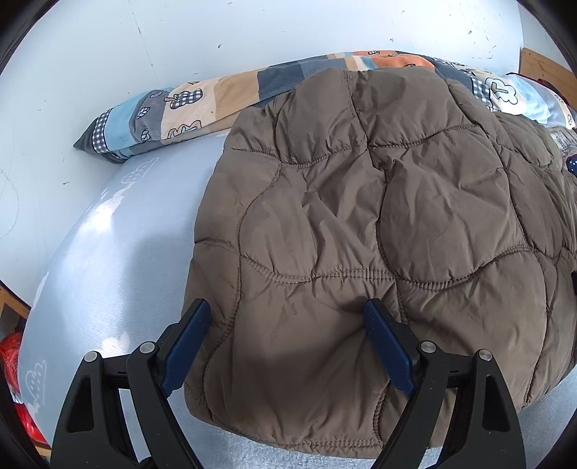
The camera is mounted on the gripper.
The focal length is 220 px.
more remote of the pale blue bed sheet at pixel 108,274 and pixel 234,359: The pale blue bed sheet at pixel 108,274.
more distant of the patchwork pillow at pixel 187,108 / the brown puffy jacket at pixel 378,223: The patchwork pillow.
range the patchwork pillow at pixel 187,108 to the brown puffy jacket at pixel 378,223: 0.563 m.
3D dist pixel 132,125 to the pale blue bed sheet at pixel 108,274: 0.441 m.
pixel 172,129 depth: 0.474 m.
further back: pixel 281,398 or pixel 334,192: Pixel 334,192.
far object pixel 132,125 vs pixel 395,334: Pixel 132,125.
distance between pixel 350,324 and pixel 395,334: 0.032 m.
